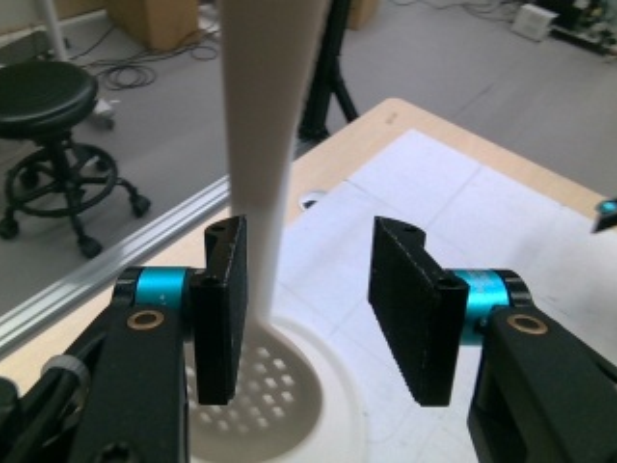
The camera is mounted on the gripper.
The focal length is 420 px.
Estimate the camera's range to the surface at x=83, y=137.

1.54 m.

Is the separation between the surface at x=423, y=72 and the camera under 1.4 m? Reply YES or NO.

NO.

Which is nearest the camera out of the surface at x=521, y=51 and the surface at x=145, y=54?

The surface at x=145, y=54.

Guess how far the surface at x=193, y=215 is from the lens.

1.37 m.

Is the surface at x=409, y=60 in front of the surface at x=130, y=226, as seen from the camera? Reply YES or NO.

NO.

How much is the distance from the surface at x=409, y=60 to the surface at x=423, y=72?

0.13 m.

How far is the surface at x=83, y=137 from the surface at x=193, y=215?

0.60 m.

